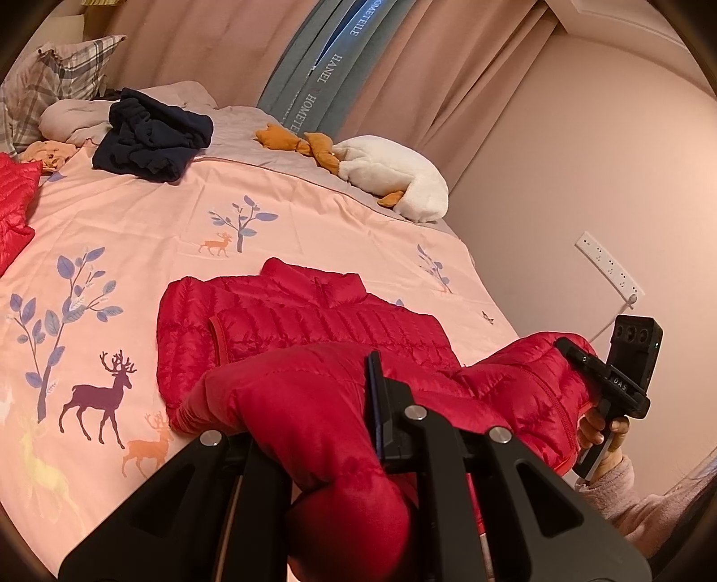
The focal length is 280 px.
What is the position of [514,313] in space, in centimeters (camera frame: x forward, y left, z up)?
(117.2, -76.5, -10.8)

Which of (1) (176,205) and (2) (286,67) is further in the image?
(2) (286,67)

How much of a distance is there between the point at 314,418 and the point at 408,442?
2.7 centimetres

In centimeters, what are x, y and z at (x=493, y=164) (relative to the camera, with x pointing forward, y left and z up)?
(137.0, -81.7, 74.6)

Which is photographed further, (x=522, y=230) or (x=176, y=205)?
(x=522, y=230)

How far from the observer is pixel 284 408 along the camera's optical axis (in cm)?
7.1

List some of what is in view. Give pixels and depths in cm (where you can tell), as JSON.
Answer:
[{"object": "pink bedspread", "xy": [135, 224], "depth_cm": 36.4}, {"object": "navy garment", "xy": [153, 139], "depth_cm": 41.8}, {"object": "wall socket", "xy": [609, 269]}, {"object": "red puffer jacket", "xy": [314, 314]}, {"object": "white plush goose", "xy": [394, 179], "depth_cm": 88.4}]

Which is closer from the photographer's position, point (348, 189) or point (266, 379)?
point (266, 379)

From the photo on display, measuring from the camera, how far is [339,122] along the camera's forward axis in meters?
1.224

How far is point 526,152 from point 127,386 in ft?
5.762

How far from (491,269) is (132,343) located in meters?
1.463

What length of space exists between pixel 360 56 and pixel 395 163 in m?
0.708

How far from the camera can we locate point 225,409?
7.8 cm

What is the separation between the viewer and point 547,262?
1.057 metres

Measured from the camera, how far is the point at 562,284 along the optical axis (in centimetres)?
98.1

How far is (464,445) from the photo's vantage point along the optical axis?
6.9 cm

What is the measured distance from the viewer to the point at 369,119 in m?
1.254

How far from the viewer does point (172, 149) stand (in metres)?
0.462
